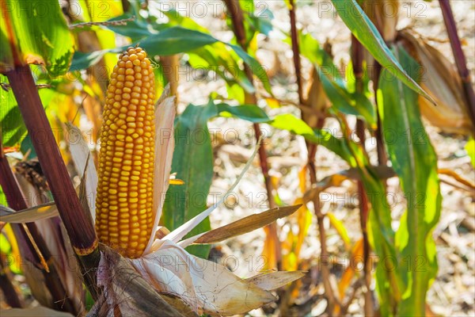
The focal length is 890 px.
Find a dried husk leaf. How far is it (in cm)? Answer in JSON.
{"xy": [56, 252], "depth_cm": 91.5}
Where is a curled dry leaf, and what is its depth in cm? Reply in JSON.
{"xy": [207, 281], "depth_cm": 79.1}
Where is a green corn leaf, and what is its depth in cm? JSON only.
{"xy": [191, 172], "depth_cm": 100.2}
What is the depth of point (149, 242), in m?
0.808
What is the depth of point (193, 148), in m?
1.017
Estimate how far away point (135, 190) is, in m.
0.789
